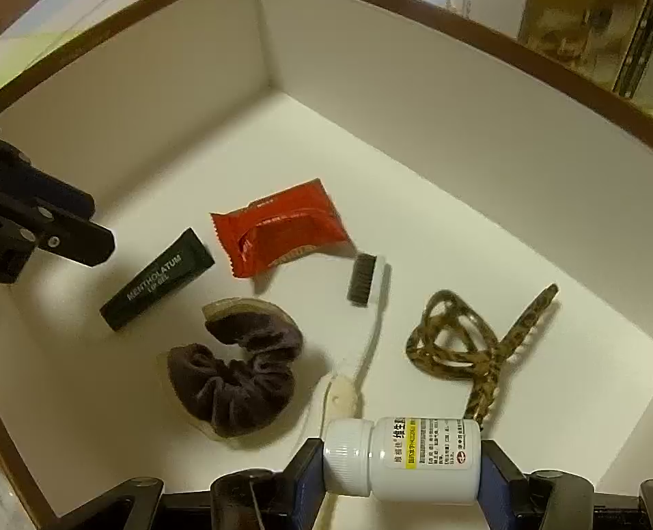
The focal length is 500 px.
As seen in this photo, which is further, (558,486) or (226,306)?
(226,306)

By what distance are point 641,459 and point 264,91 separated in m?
0.34

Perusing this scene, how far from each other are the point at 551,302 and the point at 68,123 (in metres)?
0.30

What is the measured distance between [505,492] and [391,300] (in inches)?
6.77

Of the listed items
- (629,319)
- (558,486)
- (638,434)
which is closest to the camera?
(558,486)

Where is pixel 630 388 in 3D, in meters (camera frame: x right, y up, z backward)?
(0.154, -0.060, -0.221)

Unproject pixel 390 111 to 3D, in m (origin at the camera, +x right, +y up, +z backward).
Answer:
(0.036, 0.092, -0.293)

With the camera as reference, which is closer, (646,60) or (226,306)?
(226,306)

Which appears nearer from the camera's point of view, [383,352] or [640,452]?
[640,452]

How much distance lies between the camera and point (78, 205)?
217 millimetres

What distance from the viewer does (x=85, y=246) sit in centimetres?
20.7

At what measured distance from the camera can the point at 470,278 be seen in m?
0.27

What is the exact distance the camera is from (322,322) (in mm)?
261

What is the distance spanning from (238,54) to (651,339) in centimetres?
32.1

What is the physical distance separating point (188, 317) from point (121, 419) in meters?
0.07

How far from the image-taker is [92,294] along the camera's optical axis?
11.26 inches

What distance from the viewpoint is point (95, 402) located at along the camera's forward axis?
0.804ft

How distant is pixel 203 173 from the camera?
13.08 inches

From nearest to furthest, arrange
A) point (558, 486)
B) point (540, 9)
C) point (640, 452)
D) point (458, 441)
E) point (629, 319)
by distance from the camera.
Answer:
point (558, 486) < point (458, 441) < point (640, 452) < point (629, 319) < point (540, 9)

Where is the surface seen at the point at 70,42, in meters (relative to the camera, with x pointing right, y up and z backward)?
(-0.147, 0.128, -0.243)

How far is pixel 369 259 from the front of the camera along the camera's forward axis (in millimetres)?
267

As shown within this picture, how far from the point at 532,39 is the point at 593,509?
29.4cm

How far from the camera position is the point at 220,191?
32.1cm
